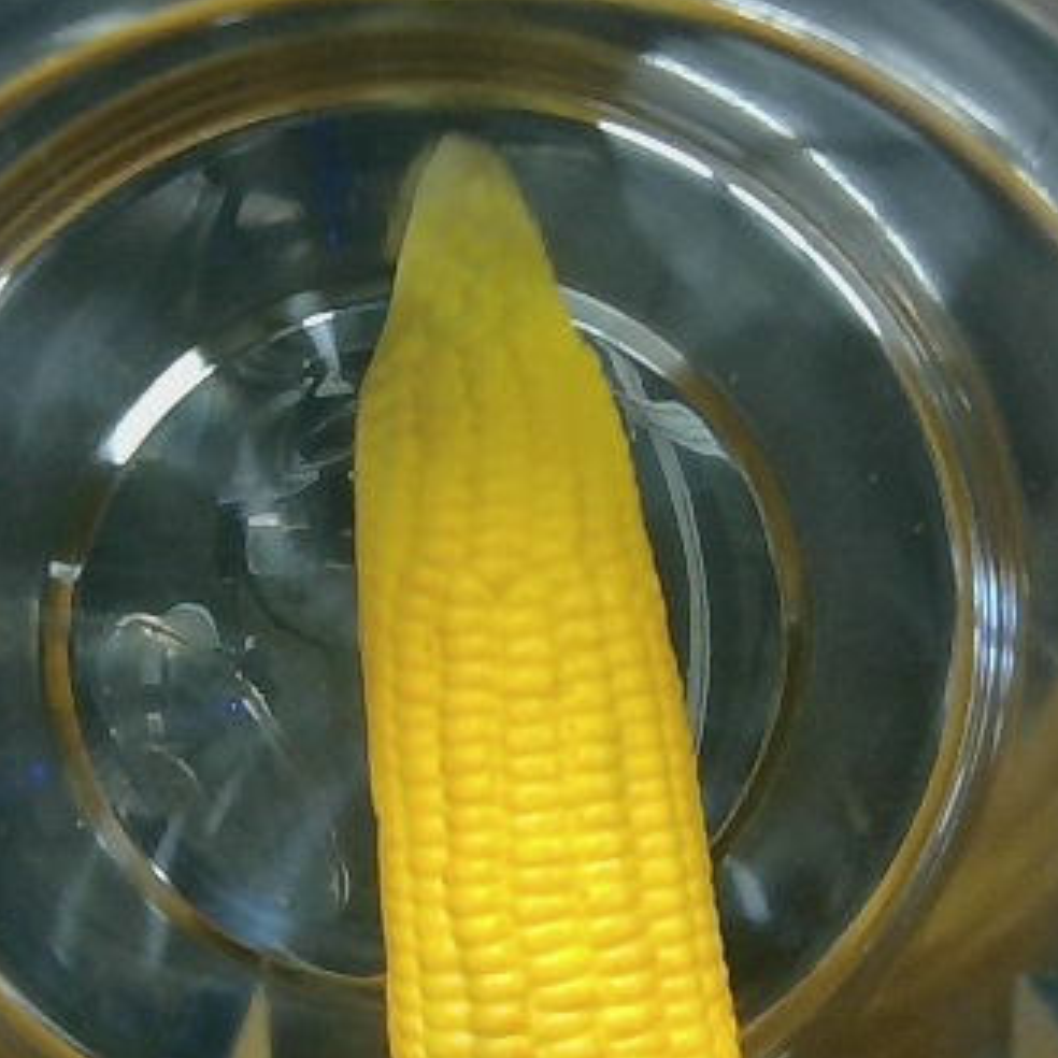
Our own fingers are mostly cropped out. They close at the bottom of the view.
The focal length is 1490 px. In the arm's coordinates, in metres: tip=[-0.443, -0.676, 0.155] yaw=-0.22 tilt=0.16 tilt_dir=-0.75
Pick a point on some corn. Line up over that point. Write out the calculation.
Corn: pixel (524, 695)
Going straight down, the gripper lands at: (564, 872)
Error right in the picture: about -0.004 m
Error up in the picture: about 0.023 m
Picture right, in the arm's axes = (cos(yaw), sin(yaw)) = (cos(-0.22), sin(-0.22)) = (0.976, -0.218)
Picture up, in the arm's axes = (-sin(yaw), cos(yaw)) = (0.218, 0.976)
Move = error right * picture right + error up * picture up = -0.004 * (0.976, -0.218) + 0.023 * (0.218, 0.976) = (0.001, 0.023) m
Goal = tip + move = (-0.443, -0.676) + (0.001, 0.023) = (-0.442, -0.653) m
Distance to move = sqrt(0.001^2 + 0.023^2) = 0.023 m
Lined up before moving (within 0.02 m)? 0.023 >= 0.02, so no
